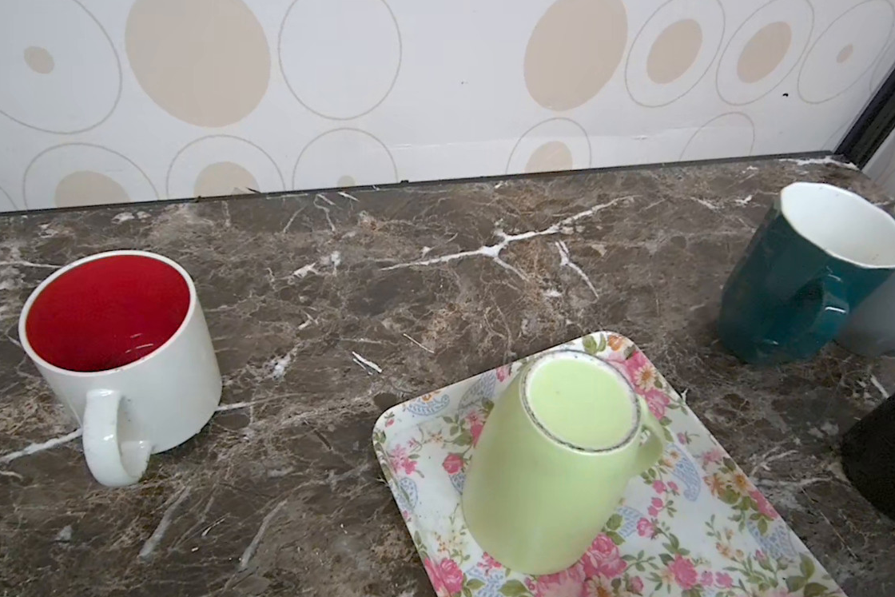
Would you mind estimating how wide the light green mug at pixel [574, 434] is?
0.073 metres
